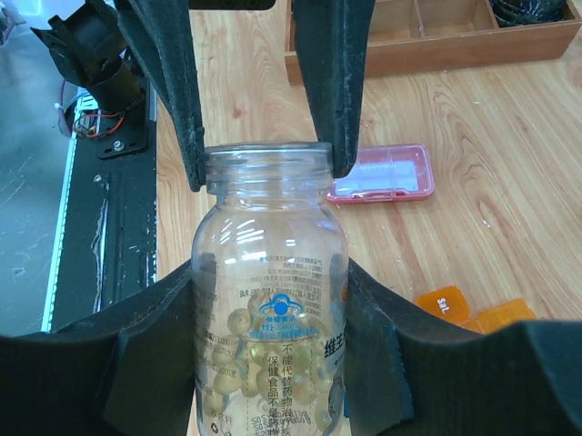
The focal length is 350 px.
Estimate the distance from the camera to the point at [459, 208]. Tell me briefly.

Depth: 369 mm.

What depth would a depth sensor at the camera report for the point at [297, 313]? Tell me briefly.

Approximately 94 mm.

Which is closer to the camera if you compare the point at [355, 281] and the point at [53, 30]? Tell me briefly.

The point at [355, 281] is nearer.

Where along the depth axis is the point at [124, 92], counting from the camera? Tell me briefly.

Around 477 mm.

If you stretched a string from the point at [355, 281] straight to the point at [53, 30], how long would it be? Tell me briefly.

Just about 431 mm.

